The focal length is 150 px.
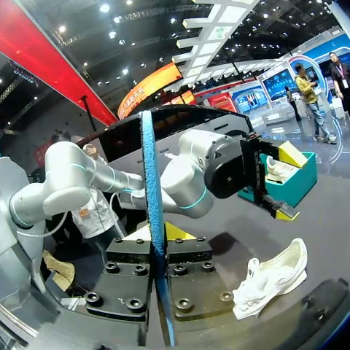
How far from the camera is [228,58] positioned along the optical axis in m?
5.476

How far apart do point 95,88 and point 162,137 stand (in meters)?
4.536

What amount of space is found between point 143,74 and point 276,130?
18.606 ft

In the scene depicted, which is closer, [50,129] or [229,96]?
[50,129]

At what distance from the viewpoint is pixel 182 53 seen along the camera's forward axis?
199.26 inches

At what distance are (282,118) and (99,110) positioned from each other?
7.095 meters

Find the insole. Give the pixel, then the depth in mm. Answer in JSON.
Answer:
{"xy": [150, 181], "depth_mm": 93}

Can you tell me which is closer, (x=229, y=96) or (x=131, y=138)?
(x=131, y=138)

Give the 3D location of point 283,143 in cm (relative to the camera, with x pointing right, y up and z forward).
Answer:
(14.5, 3.8, 16.3)

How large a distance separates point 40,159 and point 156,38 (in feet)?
20.677

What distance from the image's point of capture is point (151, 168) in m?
0.094

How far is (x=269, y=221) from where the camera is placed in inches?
19.73

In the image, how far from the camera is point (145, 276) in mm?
68

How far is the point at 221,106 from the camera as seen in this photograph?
230.29 inches

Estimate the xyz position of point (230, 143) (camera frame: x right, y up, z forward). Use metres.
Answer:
(0.121, 0.067, 0.313)

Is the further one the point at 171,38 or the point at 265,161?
the point at 171,38

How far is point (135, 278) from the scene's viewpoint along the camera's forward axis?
6.5 cm

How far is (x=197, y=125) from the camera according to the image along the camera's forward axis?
8.816 feet
